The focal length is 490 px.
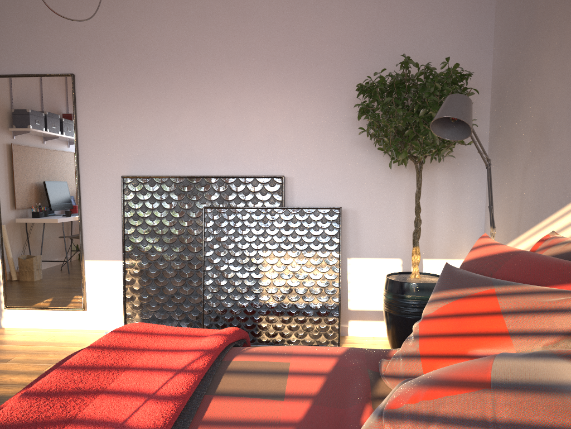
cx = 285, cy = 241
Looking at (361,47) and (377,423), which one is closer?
(377,423)

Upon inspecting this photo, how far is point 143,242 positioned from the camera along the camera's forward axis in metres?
3.80

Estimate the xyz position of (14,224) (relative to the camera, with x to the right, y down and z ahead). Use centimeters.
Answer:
(-217, -14, 396)

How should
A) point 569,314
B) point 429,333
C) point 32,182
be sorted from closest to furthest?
point 569,314
point 429,333
point 32,182

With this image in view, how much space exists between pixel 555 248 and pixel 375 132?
1.48 metres

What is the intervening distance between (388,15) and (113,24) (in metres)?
2.05

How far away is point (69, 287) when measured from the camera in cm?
399

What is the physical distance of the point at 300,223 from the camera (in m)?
3.62

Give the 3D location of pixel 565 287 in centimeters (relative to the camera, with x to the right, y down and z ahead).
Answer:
(88, 14, 156)

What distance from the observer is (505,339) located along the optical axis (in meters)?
1.43

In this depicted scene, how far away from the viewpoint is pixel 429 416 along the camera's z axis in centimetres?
99

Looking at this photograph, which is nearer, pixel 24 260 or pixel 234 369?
pixel 234 369

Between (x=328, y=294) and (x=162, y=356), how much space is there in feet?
6.50

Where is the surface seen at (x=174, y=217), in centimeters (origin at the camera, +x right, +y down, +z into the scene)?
(-85, -18, 377)

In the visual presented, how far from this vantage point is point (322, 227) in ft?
11.8

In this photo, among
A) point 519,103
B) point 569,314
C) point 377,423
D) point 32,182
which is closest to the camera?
point 377,423

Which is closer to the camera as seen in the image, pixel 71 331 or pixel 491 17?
pixel 491 17

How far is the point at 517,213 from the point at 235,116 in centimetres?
208

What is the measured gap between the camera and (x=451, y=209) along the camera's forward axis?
369 centimetres

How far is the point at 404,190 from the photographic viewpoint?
3.70 meters

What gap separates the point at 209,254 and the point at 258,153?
84cm

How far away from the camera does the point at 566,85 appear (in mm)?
2452

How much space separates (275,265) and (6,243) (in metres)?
2.21
